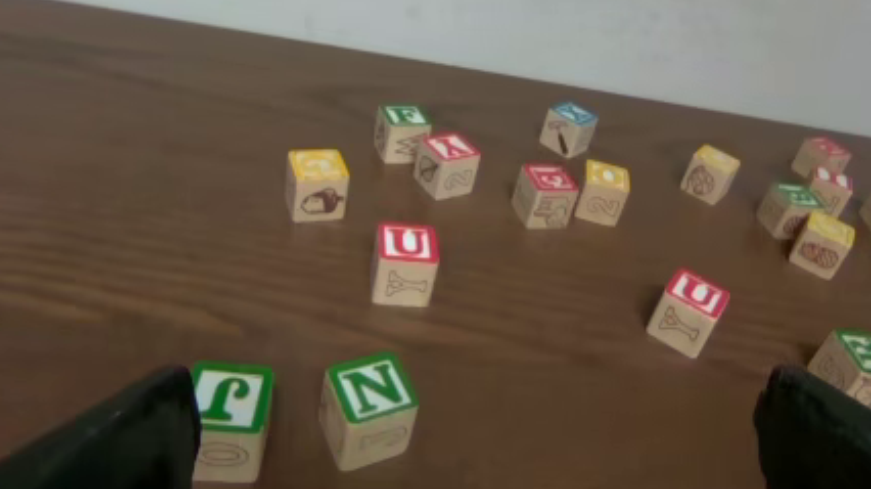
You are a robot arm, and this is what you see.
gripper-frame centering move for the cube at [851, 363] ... right: 19.5cm, then down: 16.5cm
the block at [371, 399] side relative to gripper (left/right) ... left
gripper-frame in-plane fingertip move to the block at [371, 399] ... left: 3.8cm, then down: 12.0cm
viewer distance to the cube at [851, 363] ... 33.8cm
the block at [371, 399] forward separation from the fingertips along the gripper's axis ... 11.9cm
